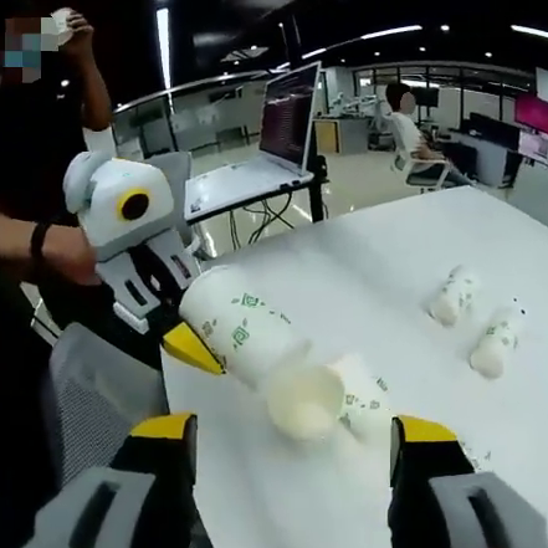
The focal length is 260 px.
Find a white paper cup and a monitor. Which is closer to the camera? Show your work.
White paper cup: pixel (254, 339), depth ≈ 16.7 cm
Monitor: pixel (286, 124), depth ≈ 51.7 cm
Depths: 16.7 < 51.7
Closer to the camera: white paper cup
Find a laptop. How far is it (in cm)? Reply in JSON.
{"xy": [278, 168], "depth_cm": 57.2}
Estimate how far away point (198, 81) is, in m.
4.180
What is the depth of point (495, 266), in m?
0.465
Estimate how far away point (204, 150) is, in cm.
513.3
